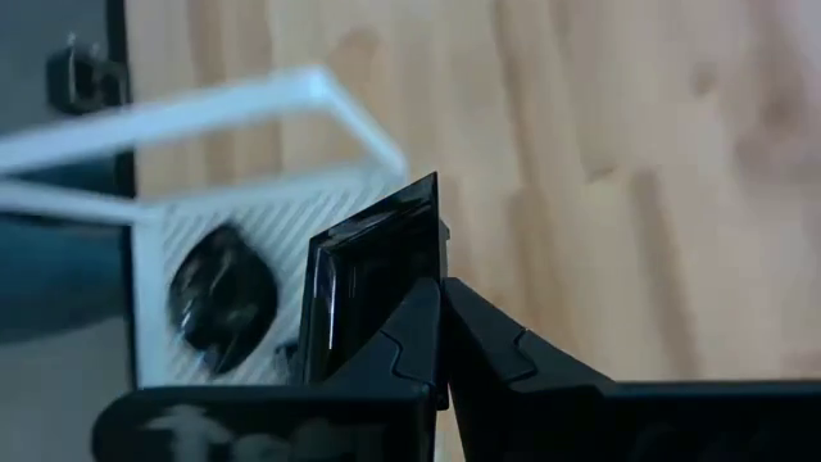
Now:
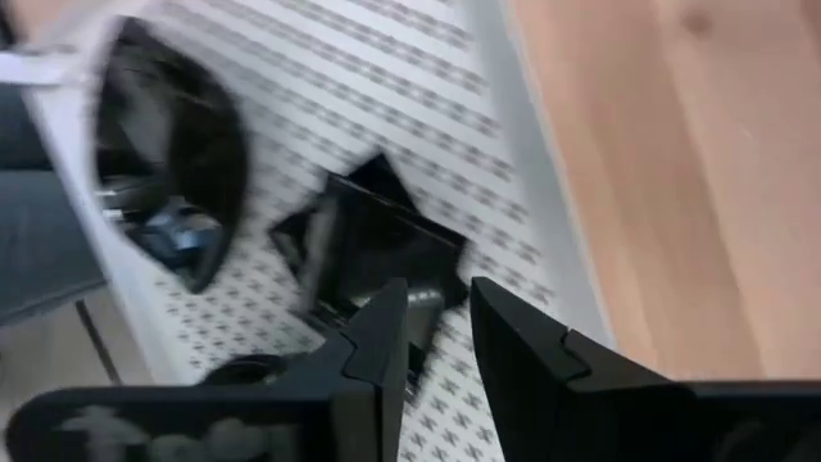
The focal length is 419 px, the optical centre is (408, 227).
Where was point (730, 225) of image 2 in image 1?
hidden
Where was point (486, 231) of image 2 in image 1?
hidden
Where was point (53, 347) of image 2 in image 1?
out of view
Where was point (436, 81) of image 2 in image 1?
hidden
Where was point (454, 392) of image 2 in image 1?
out of view
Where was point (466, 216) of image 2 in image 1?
hidden
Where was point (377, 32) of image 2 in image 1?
hidden
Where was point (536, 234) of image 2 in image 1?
hidden
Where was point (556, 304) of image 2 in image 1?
hidden
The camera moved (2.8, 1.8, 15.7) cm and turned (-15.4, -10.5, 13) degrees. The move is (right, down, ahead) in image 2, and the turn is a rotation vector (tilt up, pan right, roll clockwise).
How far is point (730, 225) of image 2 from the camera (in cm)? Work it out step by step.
Same point in image 1: hidden, so can't triangulate
Depth ≈ 12.8 cm
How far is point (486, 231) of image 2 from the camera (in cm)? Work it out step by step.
Same point in image 1: hidden, so can't triangulate
Depth ≈ 15.5 cm
